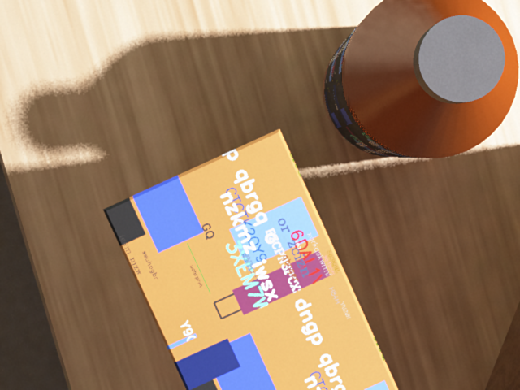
Input: Along the viewing direction, how far away is the bottle near [422, 79]? In inches, please. Return JSON.
Output: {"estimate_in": 15.5}
Input: Along the viewing direction, how far away is the point at [431, 147]? In inches, please. Return JSON.
Output: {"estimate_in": 17.6}
Input: Along the viewing direction, how far away is the point at [278, 110]? In inches, please. Return JSON.
Output: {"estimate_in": 23.4}
Input: Along the viewing direction, how far away is the point at [253, 127]? In inches, please. Return JSON.
Output: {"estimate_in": 23.4}
Input: Along the viewing direction, how far away is the point at [209, 221]? In inches, please. Return JSON.
Output: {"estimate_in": 12.2}
Input: Along the viewing direction, how far away is the point at [41, 341]? In inches, please. Return JSON.
Output: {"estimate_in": 53.6}
Input: Depth estimate for the point at [496, 70], please. In inches, please. Return JSON.
Output: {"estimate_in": 15.4}
Input: Please tell me the depth of the point at [245, 130] as seen from the camera. In inches, please. Return JSON.
Output: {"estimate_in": 23.4}
